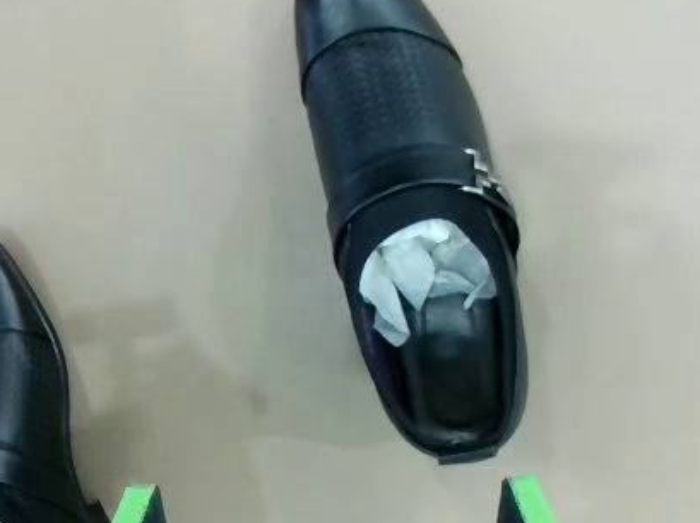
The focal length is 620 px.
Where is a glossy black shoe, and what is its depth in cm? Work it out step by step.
Pixel: (394, 113)
Endpoints: (328, 216), (496, 183)
Size in pixels = √((496 − 328)² + (216 − 183)²) = 171 px
Actual size ≈ 7.5 cm
Distance from the camera = focal length × actual size ÷ size in pixels = 620 × 7.5 ÷ 171 = 27.2 cm
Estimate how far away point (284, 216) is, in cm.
34.9
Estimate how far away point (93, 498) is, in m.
0.40
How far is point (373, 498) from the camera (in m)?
0.36
